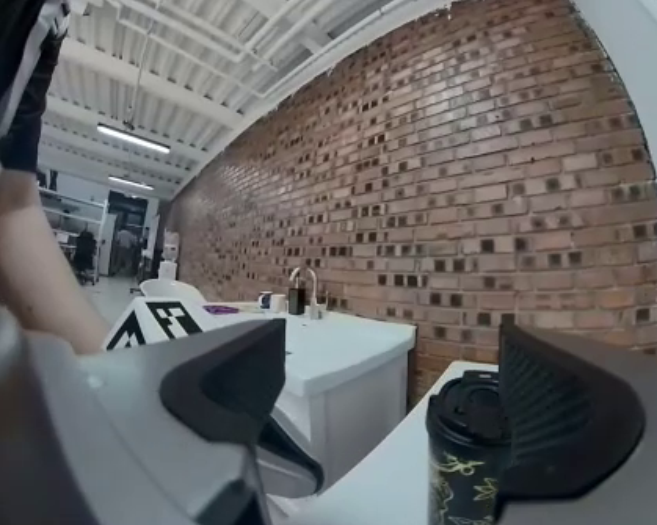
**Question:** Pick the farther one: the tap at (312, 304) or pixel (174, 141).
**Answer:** pixel (174, 141)

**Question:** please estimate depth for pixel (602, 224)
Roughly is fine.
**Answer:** 39 centimeters

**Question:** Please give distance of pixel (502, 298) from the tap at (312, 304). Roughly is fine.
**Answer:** 82 centimeters

